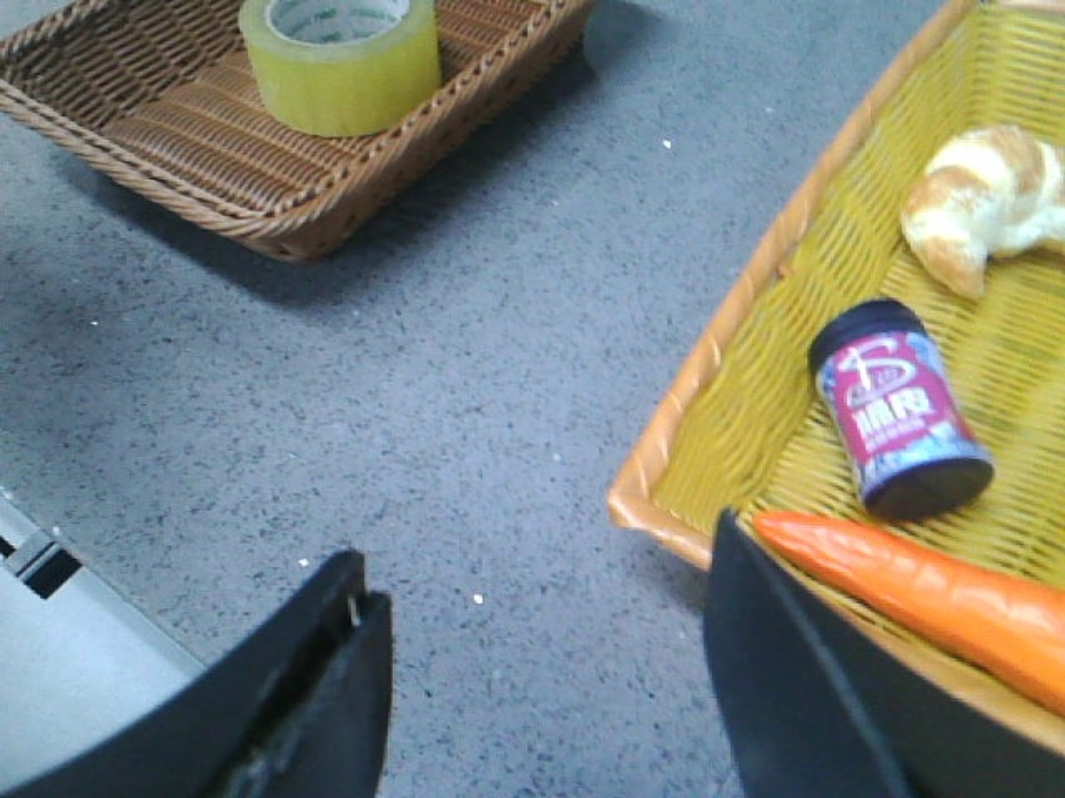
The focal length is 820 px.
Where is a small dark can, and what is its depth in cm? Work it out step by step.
Location: (919, 461)
Edges: (844, 313), (942, 511)
Size in the image = √((942 − 844)² + (511 − 313)²) = 221 px
Physical size ≈ 8.5 cm
Distance from the camera = focal length × physical size ÷ size in the image = 820 × 8.5 ÷ 221 = 31.5 cm
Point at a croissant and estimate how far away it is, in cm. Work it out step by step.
Location: (985, 200)
Edges: (953, 138), (1018, 252)
Size in the image = √((1018 − 953)² + (252 − 138)²) = 131 px
Physical size ≈ 6.3 cm
Distance from the camera = focal length × physical size ÷ size in the image = 820 × 6.3 ÷ 131 = 39.4 cm
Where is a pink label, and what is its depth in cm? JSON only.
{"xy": [892, 399], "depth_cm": 31.0}
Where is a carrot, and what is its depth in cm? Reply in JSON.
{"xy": [995, 619], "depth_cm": 27.2}
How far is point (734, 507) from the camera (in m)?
0.320
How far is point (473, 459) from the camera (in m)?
0.360
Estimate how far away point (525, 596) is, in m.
0.322
